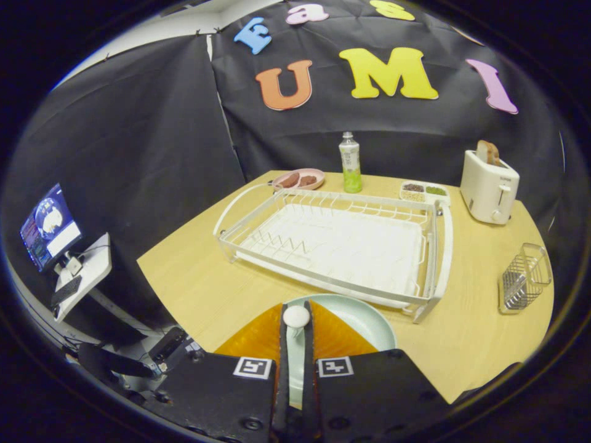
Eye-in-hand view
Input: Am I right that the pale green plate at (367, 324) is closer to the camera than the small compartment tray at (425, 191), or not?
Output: Yes.
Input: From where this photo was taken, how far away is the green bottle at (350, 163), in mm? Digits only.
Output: 582
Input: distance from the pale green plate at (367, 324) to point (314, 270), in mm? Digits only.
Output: 153
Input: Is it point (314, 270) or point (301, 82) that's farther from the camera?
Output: point (301, 82)
